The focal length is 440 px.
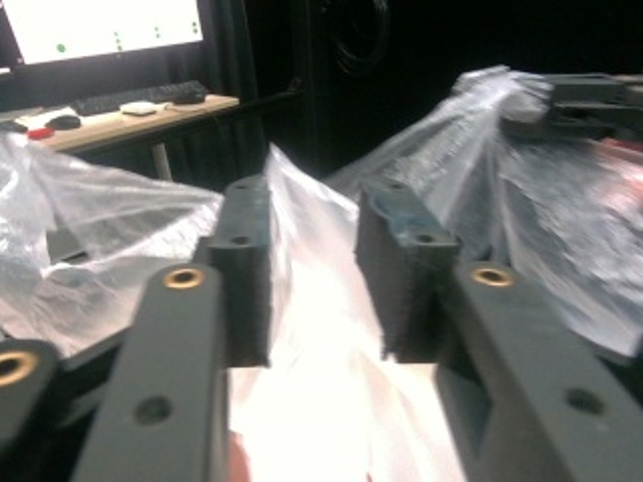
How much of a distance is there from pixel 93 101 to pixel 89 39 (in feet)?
0.624

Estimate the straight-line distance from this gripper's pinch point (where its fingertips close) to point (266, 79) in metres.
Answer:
1.640

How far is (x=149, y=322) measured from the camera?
0.065 m

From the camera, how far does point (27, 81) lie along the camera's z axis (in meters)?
1.353

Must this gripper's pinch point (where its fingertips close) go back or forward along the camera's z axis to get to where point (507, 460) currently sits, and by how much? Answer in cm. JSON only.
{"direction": "back", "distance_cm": 4.7}

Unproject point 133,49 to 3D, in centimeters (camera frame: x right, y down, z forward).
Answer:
(-61.8, -63.1, 138.8)

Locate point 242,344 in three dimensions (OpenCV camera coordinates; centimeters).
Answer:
(-1.6, 2.1, 8.9)

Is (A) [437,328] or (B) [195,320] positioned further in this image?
(A) [437,328]

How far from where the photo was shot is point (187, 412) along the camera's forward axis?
50 mm

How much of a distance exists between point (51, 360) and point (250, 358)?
0.131ft

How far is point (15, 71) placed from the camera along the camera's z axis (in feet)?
3.954

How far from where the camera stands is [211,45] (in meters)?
1.603

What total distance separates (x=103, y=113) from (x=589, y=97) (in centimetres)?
133.5

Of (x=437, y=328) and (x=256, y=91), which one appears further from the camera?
(x=256, y=91)

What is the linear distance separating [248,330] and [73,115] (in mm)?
1414

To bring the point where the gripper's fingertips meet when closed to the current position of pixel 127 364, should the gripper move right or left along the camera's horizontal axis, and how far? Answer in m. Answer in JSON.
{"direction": "left", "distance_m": 0.023}

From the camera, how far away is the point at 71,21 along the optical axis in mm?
1253

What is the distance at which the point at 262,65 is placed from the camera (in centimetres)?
161.0

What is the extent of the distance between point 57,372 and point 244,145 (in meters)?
1.669

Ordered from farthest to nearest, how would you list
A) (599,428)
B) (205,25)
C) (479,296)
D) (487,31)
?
(205,25) > (487,31) > (479,296) > (599,428)

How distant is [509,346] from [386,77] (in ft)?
4.444

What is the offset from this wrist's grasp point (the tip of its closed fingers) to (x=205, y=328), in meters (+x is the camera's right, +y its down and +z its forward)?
(-0.014, 0.018, -0.044)

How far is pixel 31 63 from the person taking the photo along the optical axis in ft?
4.017

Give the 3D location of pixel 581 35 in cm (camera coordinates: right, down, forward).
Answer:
(53.8, -42.8, 93.8)

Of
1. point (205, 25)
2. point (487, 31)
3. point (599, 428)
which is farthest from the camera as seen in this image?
point (205, 25)

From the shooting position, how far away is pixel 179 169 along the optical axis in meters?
1.662
